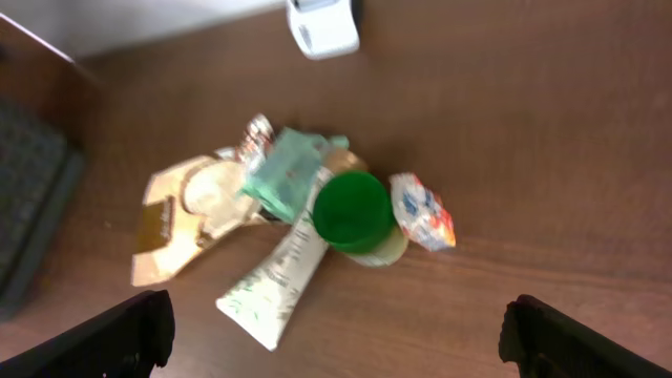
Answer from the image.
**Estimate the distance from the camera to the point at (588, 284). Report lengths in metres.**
0.261 m

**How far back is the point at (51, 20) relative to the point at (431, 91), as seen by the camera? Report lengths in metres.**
0.374 m

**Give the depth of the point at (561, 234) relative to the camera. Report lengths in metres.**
0.282 m

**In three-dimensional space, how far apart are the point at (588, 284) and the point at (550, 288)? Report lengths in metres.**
0.026 m

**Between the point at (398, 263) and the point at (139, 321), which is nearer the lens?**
the point at (139, 321)

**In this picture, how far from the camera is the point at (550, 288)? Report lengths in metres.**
0.270 m

